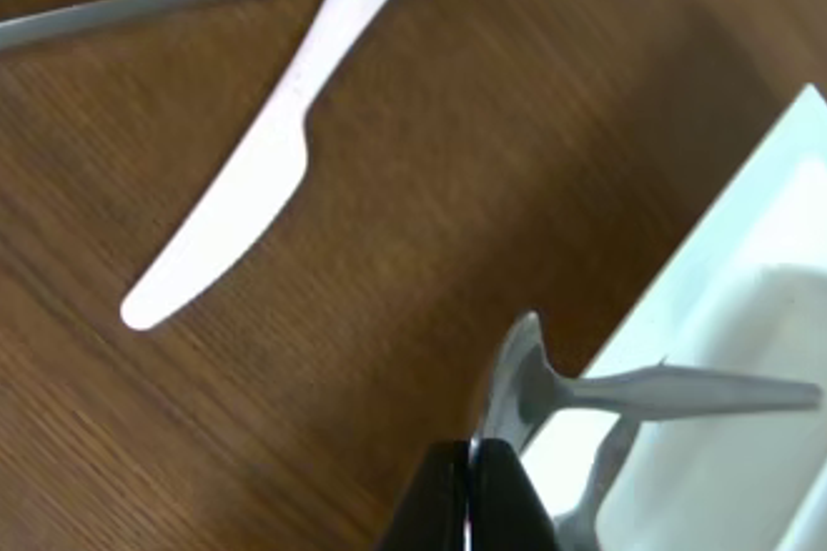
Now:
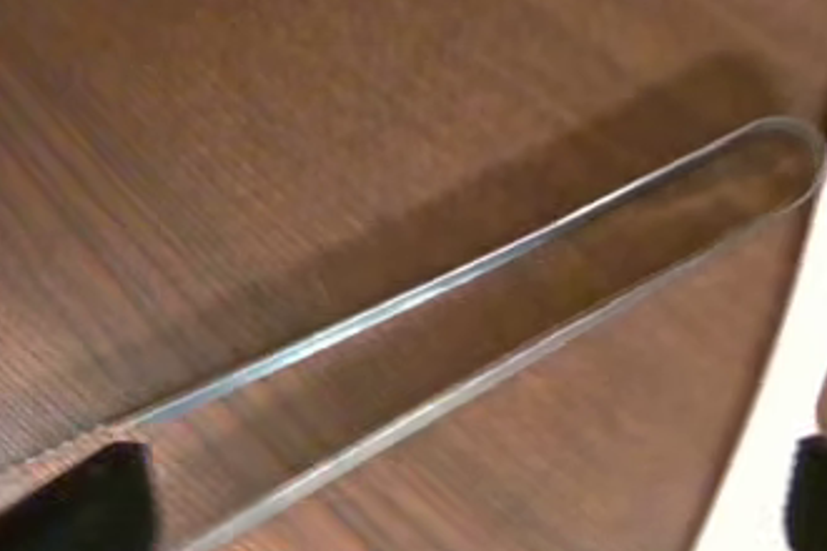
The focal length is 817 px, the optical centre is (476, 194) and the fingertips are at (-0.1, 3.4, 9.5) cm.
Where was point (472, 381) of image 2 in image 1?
[45, 14]
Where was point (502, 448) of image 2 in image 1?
[52, 101]
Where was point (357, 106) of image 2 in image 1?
out of view
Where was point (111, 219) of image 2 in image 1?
out of view
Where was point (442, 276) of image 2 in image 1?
out of view
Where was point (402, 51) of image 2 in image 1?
out of view
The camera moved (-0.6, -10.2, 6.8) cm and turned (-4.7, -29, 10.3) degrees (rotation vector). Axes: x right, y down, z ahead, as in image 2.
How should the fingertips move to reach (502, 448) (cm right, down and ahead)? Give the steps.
In image 1: (52, 101)
Lens distortion: small
Corrected for the turn = (52, 101) rotated by (4.7, 29, -10.3) degrees = (481, 80)
Disparity in y = 80 - 448 = -368 px
Pixels from centre = 80 - 194 = -114 px
Depth = (focal length × move down - pixels from centre × move ahead) / disparity = (817 × (-10.2) - (-114) × 6.8) / (-368) = (-8333.4 - (-775.2)) / (-368) = -7558.2 / (-368) = 20.5 cm
Right of the camera = (x - centre x) × depth / focal length = (502 - 476) × 20.5 / 817 = 0.7 cm
Down from the camera = (y - centre y) × depth / focal length = (448 - 194) × 20.5 / 817 = 6.4 cm
From the fingertips = (right, down, depth) - fingertips = (0.7, 6.4, 20.5) - (-0.1, 3.4, 9.5) = (0.8, 3.0, 11.0) cm
Is that point where the fingertips would close? no
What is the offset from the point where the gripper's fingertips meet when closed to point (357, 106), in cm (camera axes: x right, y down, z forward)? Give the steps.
In image 1: out of view, so can't triangulate
Depth by eye ≈ 21.9 cm
Right of the camera = (x - centre x) × depth / focal length = (357 - 476) × 21.9 / 817 = -3.2 cm
Down from the camera = (y - centre y) × depth / focal length = (106 - 194) × 21.9 / 817 = -2.4 cm
From the fingertips = (right, down, depth) - fingertips = (-3.2, -2.4, 21.9) - (-0.1, 3.4, 9.5) = (-3.1, -5.8, 12.4) cm
Is that point where the fingertips would close? no
